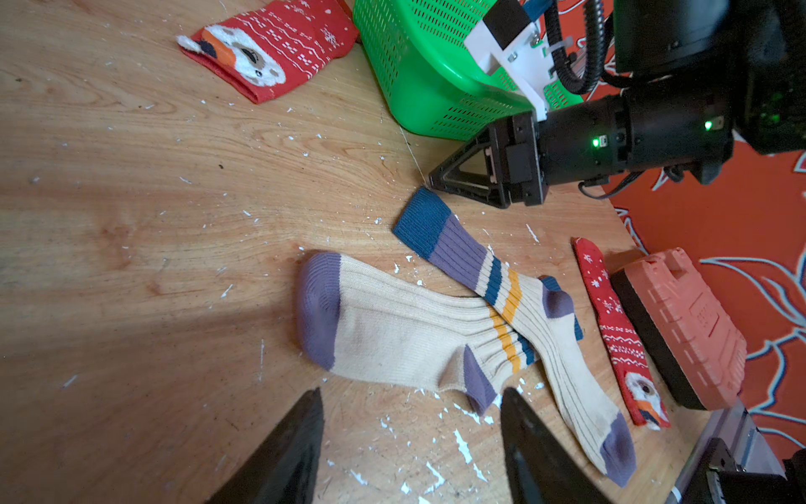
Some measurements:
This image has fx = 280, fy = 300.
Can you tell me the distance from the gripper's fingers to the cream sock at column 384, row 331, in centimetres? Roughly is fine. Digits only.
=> 10
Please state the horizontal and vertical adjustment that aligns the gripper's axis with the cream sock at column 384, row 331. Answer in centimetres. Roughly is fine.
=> 2 left, 5 down
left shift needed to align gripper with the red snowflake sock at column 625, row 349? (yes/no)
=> No.
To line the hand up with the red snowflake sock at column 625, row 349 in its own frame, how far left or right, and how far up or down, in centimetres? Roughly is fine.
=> 28 right, 19 down
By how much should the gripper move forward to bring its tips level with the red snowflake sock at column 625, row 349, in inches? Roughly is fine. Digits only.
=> 8
